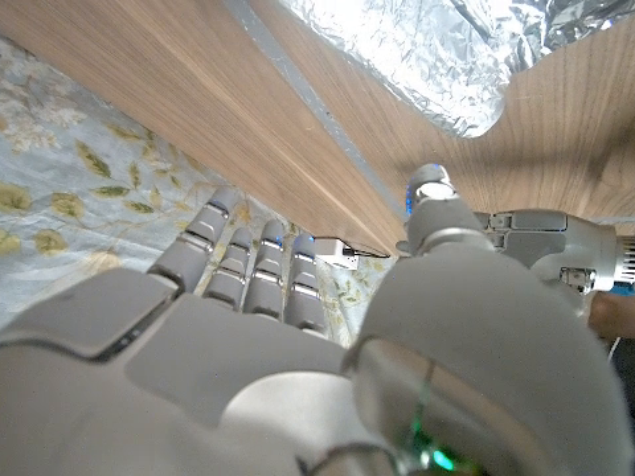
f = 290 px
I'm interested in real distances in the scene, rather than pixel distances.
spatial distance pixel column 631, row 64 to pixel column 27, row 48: 58 cm.
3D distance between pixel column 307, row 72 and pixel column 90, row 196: 29 cm.
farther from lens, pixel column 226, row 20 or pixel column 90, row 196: Pixel column 90, row 196.
